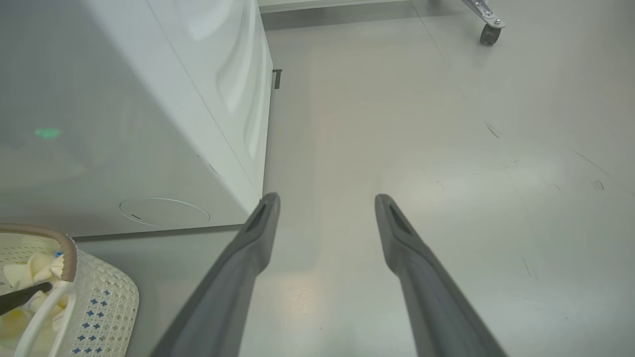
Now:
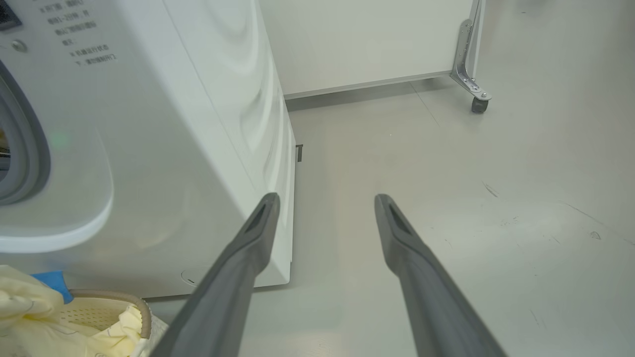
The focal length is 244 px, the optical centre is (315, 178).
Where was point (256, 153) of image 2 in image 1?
[201, 47]
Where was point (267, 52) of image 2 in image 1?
out of view
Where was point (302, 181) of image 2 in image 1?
[279, 111]
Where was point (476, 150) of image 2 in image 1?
[481, 85]
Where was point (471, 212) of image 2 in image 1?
[468, 153]
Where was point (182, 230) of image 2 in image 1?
[92, 147]
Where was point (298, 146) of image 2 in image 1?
[276, 70]
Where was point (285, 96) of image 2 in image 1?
[262, 10]
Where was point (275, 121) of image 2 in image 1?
[239, 21]
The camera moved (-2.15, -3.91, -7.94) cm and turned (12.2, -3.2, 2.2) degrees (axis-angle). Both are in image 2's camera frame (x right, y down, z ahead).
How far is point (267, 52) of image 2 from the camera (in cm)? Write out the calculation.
Match in image 1: out of view, so can't triangulate
Depth ~ 49.8 cm
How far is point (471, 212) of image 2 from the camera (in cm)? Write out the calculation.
Match in image 1: (468, 153)
Lens distortion: small
Corrected for the turn = (468, 153) rotated by (-12.2, 3.2, -2.2) degrees = (487, 199)
Disparity in x = 487 - 471 = 16 px
Pixels from centre = 487 - 315 = 172 px
Depth = (focal length * move right - pixels from centre * move ahead) / disparity = (244 * (-2.15) - 172 * (-7.94)) / 16 = (-524.6 - (-1365.68)) / 16 = 841.08 / 16 = 52.6 cm
